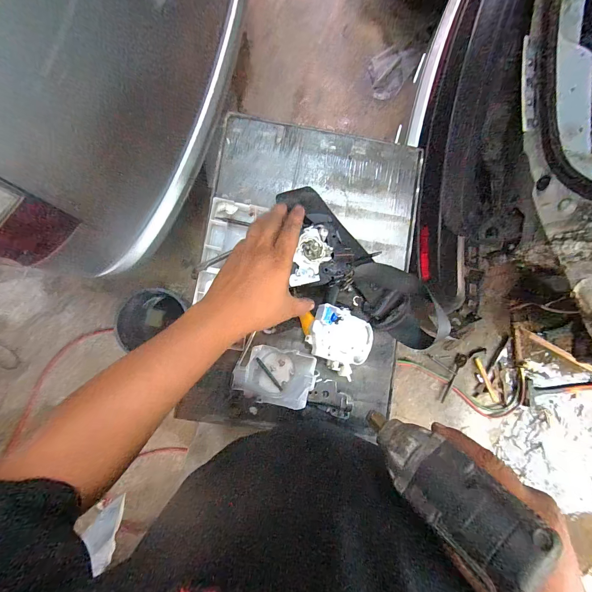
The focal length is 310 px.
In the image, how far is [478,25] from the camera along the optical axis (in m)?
0.881

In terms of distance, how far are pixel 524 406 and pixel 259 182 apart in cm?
163.7

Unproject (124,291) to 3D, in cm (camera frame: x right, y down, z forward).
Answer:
(-75.1, -1.9, 133.9)

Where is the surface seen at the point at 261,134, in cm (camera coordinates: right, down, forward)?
(-5.5, -26.1, 49.4)

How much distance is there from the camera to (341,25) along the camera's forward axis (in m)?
1.594

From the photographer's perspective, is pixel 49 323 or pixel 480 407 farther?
pixel 480 407

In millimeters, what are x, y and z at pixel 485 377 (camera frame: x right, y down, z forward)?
(866, 370, 1395)

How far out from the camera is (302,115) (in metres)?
1.496

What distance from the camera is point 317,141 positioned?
50.0 centimetres

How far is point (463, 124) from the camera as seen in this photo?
0.926 meters

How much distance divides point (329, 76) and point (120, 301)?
1.493 m

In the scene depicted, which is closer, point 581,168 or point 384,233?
point 384,233

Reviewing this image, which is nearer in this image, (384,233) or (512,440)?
(384,233)

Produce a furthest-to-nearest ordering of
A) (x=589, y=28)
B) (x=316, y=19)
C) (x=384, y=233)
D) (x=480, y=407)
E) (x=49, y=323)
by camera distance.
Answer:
(x=316, y=19), (x=480, y=407), (x=49, y=323), (x=589, y=28), (x=384, y=233)

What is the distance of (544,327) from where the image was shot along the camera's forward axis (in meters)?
1.417

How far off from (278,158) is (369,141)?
154 millimetres

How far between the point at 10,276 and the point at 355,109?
169.4cm

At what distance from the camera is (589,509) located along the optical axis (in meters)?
1.422

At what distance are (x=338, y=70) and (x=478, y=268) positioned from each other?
131.4 cm

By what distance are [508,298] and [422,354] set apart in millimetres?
498

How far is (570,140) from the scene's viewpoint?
2.448ft

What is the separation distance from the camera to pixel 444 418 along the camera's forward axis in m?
1.395

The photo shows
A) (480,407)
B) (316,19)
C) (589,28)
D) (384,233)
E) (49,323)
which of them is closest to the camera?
(384,233)
